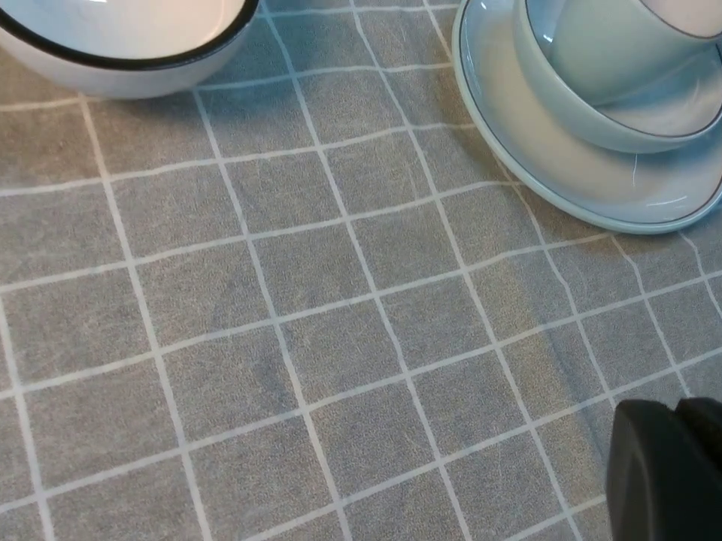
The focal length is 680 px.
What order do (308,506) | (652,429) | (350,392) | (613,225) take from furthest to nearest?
1. (613,225)
2. (350,392)
3. (308,506)
4. (652,429)

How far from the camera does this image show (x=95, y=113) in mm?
301

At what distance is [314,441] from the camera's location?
0.27 m

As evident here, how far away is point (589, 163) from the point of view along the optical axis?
14.29 inches

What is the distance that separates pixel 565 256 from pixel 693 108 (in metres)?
0.11

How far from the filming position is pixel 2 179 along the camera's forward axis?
0.28m

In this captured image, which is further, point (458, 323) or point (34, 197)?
point (458, 323)

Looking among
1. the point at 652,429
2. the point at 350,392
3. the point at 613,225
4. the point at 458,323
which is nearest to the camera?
the point at 652,429

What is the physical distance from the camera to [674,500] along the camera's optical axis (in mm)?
85

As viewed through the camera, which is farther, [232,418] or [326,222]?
[326,222]

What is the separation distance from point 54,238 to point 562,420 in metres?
0.23

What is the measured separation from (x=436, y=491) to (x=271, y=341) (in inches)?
3.63

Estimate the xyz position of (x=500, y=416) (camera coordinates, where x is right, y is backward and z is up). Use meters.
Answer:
(0.062, -0.300, -0.066)

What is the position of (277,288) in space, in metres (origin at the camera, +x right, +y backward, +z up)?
(-0.036, -0.293, -0.008)

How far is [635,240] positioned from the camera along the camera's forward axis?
0.36 metres

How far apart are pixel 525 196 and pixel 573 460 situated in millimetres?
135

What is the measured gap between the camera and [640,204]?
0.36 metres

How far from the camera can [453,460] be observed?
286mm

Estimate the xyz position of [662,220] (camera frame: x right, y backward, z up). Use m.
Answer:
(0.162, -0.357, 0.027)

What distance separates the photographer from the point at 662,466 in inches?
3.60

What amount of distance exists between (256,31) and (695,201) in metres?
0.25

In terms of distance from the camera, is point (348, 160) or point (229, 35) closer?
point (229, 35)

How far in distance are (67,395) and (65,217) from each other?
72mm
